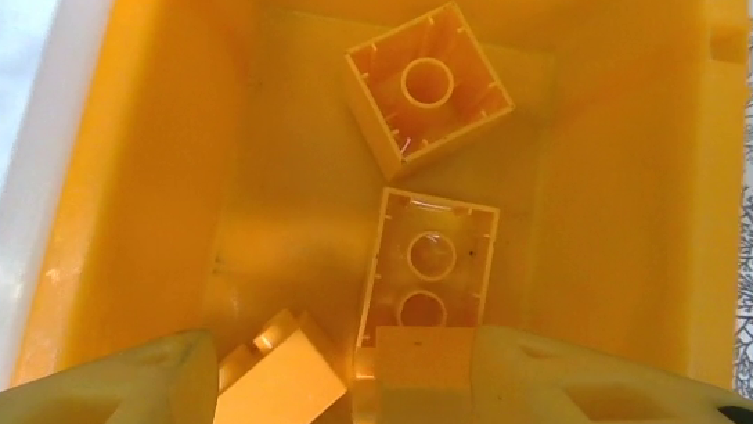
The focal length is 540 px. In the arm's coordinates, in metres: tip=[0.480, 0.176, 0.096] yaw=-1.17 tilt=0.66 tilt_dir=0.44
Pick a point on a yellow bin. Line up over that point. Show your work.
Yellow bin: pixel (218, 207)
Going straight down, the gripper lands at: (349, 319)
Gap right in the picture: about -0.039 m
Gap up in the picture: about 0.034 m
Picture right, in the arm's axes = (cos(yaw), sin(yaw)) = (cos(-1.17), sin(-1.17)) = (0.390, -0.921)
Picture up, in the arm's axes = (-sin(yaw), cos(yaw)) = (0.921, 0.390)
Move = gap right * picture right + gap up * picture up = -0.039 * (0.390, -0.921) + 0.034 * (0.921, 0.390) = (0.016, 0.049) m
Goal = tip + move = (0.480, 0.176) + (0.016, 0.049) = (0.496, 0.225) m
Length of the move = sqrt(0.016^2 + 0.049^2) = 0.052 m
Lined up before the move (within 0.02 m)? 0.052 >= 0.02, so no
